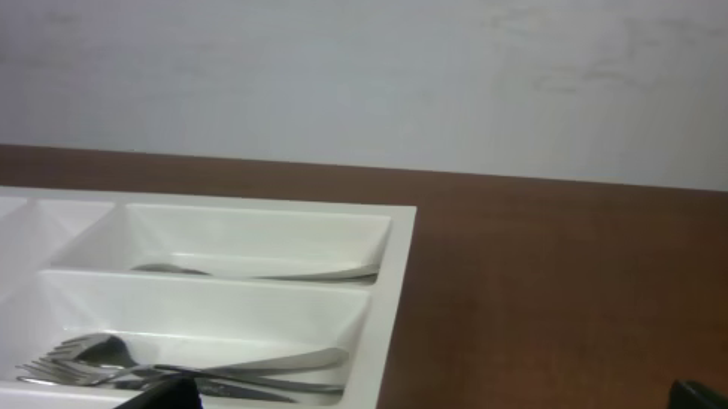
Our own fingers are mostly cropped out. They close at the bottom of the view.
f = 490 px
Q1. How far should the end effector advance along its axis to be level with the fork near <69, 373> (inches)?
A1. 6.5in

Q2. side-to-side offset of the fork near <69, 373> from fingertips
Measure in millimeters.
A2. 230mm left

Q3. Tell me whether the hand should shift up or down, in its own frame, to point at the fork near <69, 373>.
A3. down

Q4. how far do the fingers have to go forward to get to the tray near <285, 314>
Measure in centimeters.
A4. 21.1cm

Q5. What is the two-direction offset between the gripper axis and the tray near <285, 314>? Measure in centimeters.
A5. 10.2cm left and 12.7cm down

